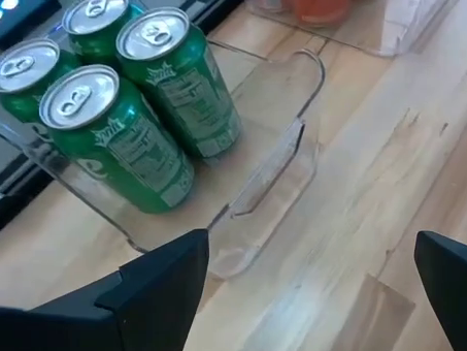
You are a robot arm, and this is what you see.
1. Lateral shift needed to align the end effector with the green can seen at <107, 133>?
Left by 4.8 inches.
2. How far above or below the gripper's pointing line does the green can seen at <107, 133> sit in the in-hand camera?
Up by 0.6 inches.
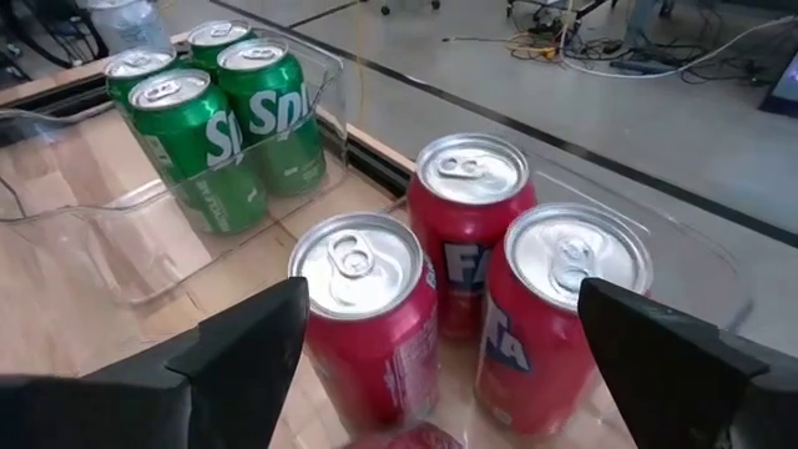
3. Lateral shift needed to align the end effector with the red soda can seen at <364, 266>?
Left by 1.0 inches.
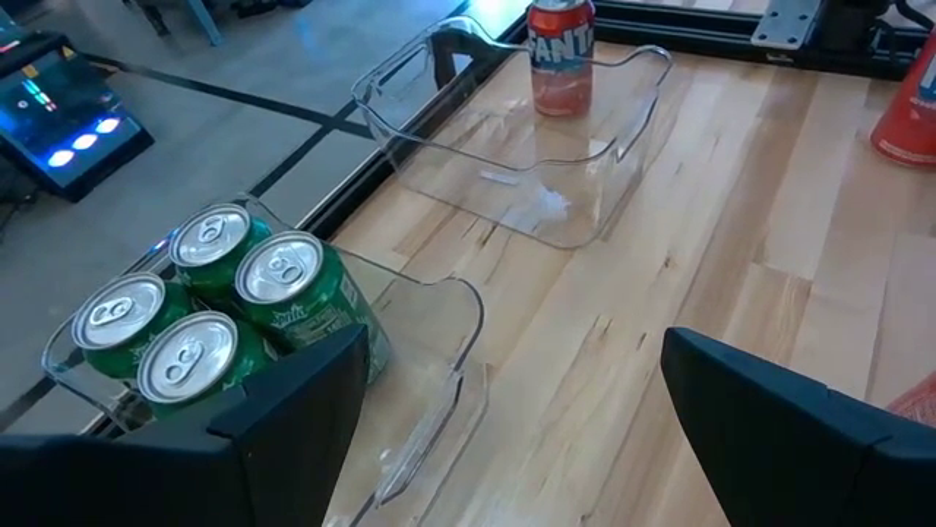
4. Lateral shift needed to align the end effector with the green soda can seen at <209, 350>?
Left by 5.9 inches.
